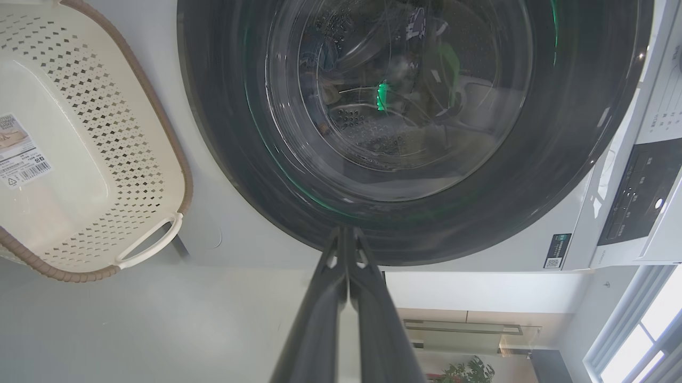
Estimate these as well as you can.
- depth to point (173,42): 29.2 cm
